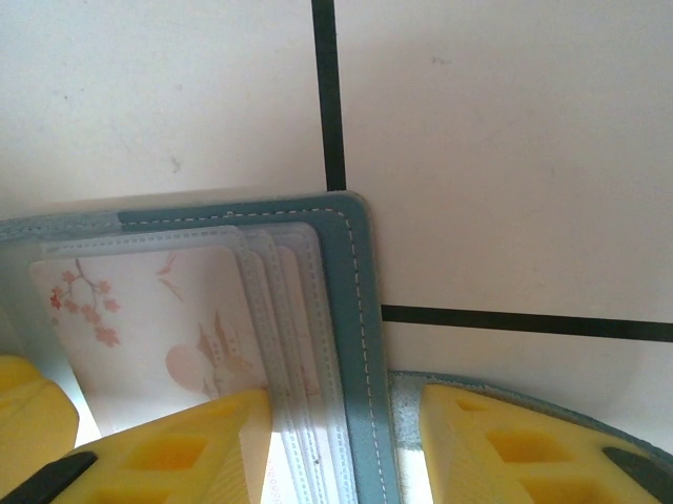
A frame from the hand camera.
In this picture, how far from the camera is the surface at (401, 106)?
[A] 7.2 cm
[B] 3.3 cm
[A]
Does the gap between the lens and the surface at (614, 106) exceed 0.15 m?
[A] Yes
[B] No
[B]
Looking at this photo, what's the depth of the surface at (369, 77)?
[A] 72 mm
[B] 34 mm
[A]
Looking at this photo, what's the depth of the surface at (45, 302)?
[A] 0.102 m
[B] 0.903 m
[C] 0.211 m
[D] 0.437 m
[A]
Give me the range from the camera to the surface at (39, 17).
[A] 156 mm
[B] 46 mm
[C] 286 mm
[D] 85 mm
[D]
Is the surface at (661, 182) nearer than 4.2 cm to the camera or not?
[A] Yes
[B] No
[B]
